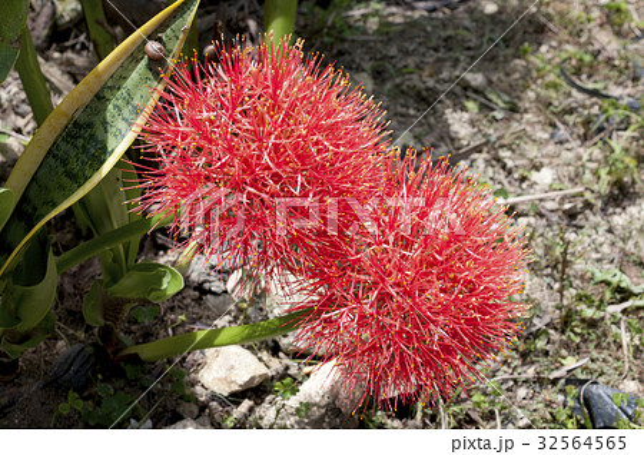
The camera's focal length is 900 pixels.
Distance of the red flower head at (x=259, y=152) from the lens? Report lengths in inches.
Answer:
Maybe 20.4 inches.
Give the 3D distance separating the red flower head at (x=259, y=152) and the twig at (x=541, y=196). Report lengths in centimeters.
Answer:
Approximately 33.6 centimeters.
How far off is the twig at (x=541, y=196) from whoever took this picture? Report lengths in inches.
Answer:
I'd say 30.2 inches.
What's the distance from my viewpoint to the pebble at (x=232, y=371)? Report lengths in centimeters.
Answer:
The depth is 65.2 centimeters.
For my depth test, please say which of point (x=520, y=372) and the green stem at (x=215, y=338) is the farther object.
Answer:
Point (x=520, y=372) is farther.
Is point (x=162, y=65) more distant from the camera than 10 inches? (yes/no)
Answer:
yes
